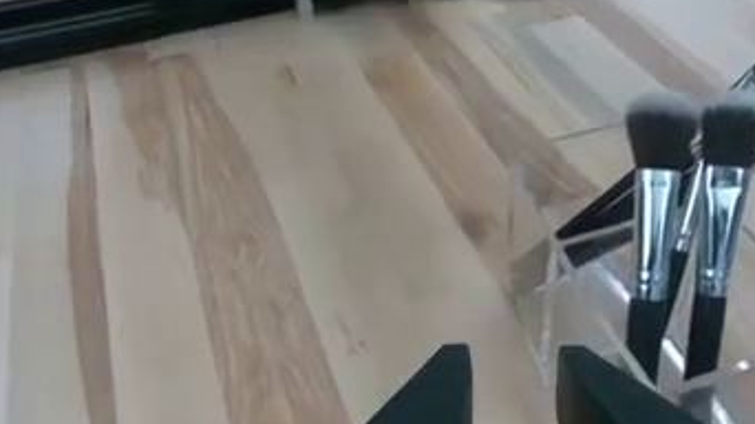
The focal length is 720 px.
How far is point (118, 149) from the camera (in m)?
0.426
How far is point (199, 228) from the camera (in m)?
0.373
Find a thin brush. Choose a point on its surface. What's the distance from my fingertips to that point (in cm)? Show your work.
Where the fingertips would meet: pixel (516, 368), depth: about 10.9 cm
Thin brush: pixel (736, 124), depth: about 23.0 cm
Ahead = object depth - fingertip depth = 23.0 - 10.9 = 12.1 cm
Right of the fingertips: about 8.2 cm
Down from the fingertips: about -5.8 cm
Straight-line distance = sqrt(ahead^2 + right^2 + down^2) = sqrt(12.1^2 + 8.2^2 + (-5.8)^2) = 15.7 cm
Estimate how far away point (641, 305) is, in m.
0.241
